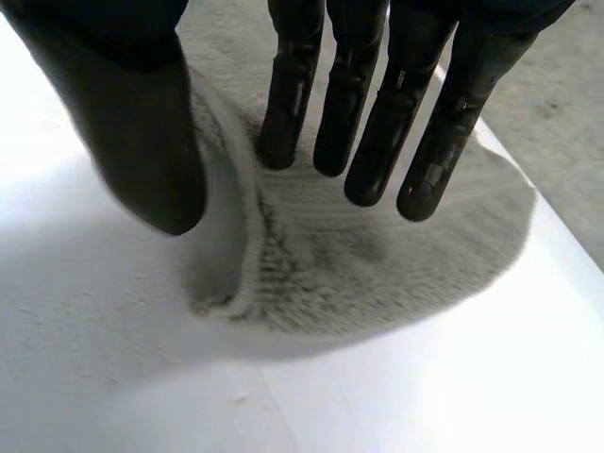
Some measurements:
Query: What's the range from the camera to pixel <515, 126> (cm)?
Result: 53.2
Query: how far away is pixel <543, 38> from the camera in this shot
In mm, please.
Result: 492
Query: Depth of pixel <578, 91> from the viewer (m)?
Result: 0.478
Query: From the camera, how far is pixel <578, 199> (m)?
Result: 0.501
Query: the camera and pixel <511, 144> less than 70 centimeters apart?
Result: yes
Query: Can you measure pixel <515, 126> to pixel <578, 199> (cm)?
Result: 13.0
